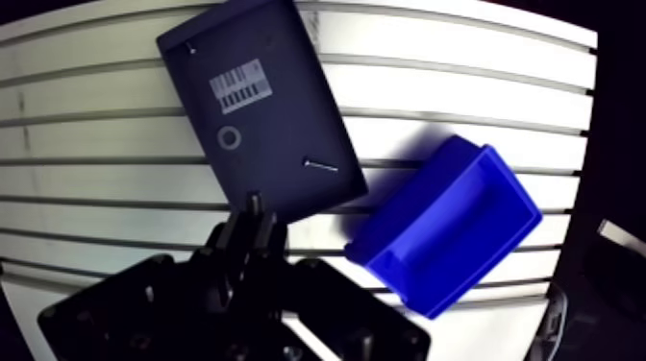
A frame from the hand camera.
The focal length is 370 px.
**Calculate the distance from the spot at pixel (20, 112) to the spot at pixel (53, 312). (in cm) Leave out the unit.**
37.8

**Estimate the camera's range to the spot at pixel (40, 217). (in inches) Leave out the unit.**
14.6

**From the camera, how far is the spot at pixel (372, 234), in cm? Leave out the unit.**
34.3

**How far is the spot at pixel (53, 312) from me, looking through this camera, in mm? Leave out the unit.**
92

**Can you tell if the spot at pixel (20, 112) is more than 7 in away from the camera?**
yes

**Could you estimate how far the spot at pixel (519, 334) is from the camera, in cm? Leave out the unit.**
43.5

